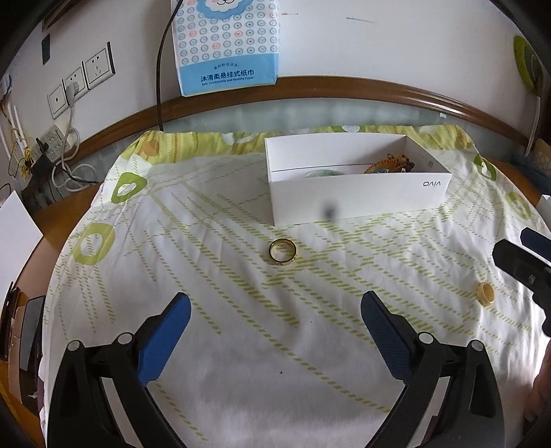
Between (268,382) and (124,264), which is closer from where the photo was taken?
(268,382)

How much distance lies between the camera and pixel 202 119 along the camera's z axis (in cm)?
32.8

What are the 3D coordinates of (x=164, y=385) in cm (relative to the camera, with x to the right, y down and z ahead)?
(-7.1, 9.7, 9.5)

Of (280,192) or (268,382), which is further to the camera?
(280,192)

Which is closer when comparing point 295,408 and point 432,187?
point 295,408

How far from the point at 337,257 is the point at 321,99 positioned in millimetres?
311

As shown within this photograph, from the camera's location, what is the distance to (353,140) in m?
0.221

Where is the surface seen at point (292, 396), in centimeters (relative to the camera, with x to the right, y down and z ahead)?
(0.9, 9.1, 9.2)

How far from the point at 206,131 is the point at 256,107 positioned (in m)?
0.101

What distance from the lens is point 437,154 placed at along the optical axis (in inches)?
10.63

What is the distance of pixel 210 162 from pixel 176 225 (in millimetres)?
126

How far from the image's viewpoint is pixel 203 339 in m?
0.121

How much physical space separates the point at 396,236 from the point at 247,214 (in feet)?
0.454

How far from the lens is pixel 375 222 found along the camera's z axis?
0.581ft

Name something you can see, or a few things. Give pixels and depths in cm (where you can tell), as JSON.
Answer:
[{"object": "white box", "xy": [358, 200], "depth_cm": 17.0}, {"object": "cream ring", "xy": [485, 293]}, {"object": "gold ring", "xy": [282, 252]}, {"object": "cloth", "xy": [224, 362], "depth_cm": 11.0}, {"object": "tissue pack", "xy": [227, 45]}]

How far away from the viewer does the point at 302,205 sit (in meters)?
0.170

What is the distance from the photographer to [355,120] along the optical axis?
0.345 metres

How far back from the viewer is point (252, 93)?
0.935 ft
